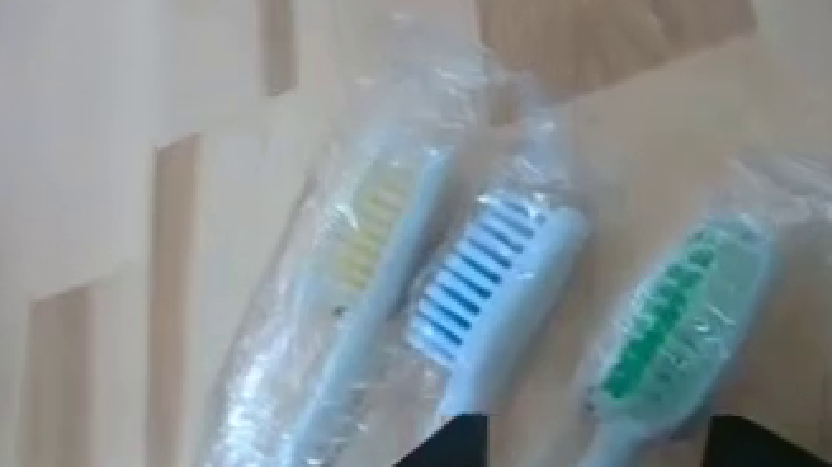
in the photo, which way should the gripper shift sideways to get in line with the yellow-headed brush at pixel <361, 265>?
left
which direction does the yellow-headed brush at pixel <361, 265> need to be dragged to reach the blue-headed brush at pixel <488, 285>, right or left?
right
Down or up in the image: which way moves the gripper toward the blue-headed brush at pixel <488, 285>?
up
